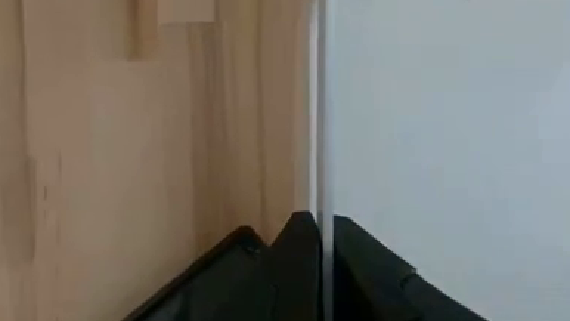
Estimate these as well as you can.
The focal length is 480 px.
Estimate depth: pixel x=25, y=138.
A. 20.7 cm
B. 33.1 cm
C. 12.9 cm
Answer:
B
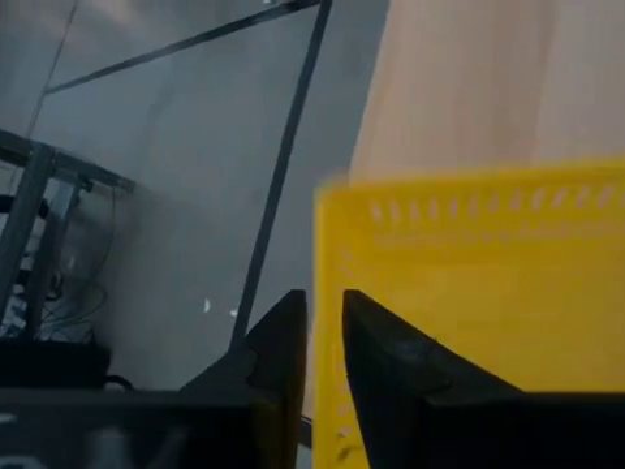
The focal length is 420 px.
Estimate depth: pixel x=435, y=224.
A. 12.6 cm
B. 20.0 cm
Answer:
B
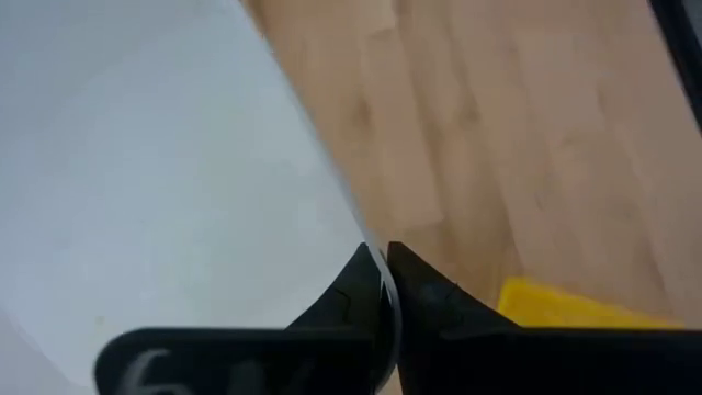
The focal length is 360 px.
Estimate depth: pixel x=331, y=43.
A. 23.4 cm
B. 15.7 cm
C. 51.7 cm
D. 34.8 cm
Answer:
D
